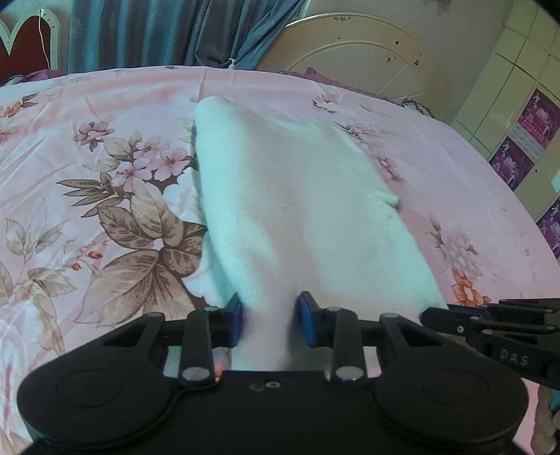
Q: Next: pixel [169, 146] or pixel [392, 79], which is closer to the camera?
A: pixel [169, 146]
Q: Next: pixel [416, 232] or pixel [370, 334], which is closer to the camera?
A: pixel [370, 334]
Q: Next: pixel [150, 205] or pixel [328, 67], which is closer to the camera?
A: pixel [150, 205]
Q: What is the depth value of pixel [371, 224]? Give it in cm. Digits only.
A: 20.7
Q: In the actual world, pixel [392, 79] is how far from pixel [370, 334]? Give it in cm. Digits only.
A: 214.8
Q: Taking depth into account, what's the distance between pixel [371, 224] and pixel [169, 146]? Give it in cm. Digits only.
A: 21.5
Q: Judging from the image, how far is pixel [150, 205] from pixel [328, 67]? Give it in cm. Digits only.
A: 173.3
